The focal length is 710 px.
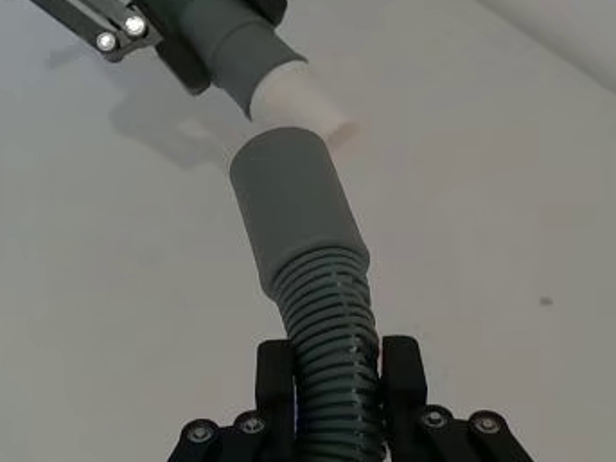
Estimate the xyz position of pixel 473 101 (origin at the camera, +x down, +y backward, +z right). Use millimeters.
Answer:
(-75, -416, 96)

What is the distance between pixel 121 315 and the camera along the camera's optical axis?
1.026ft

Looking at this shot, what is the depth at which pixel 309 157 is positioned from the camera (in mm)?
191

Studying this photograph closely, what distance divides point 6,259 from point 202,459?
0.229m

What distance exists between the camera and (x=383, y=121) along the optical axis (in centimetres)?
40.2

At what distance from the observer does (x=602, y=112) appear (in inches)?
16.36

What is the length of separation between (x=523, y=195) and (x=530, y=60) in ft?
0.384

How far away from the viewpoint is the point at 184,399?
0.284 meters

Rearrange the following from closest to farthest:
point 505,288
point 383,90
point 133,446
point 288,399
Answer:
point 288,399 → point 133,446 → point 505,288 → point 383,90

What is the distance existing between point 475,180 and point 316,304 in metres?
0.223

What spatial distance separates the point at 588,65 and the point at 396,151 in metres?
0.154

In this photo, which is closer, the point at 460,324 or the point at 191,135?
the point at 460,324

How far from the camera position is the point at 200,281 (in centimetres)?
32.5

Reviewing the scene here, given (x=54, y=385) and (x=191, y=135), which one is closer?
(x=54, y=385)

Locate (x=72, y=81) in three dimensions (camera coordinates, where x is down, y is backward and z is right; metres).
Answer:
(-0.086, -0.418, -0.137)

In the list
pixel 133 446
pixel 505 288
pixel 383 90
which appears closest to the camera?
pixel 133 446

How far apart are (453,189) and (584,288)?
8.3 cm

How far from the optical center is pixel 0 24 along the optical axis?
452 millimetres

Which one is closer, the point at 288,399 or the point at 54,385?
the point at 288,399

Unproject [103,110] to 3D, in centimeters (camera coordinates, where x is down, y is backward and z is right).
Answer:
(-6.7, -40.2, -11.5)

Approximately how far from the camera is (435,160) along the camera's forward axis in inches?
15.06

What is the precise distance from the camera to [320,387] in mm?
164

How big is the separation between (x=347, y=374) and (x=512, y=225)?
214 mm
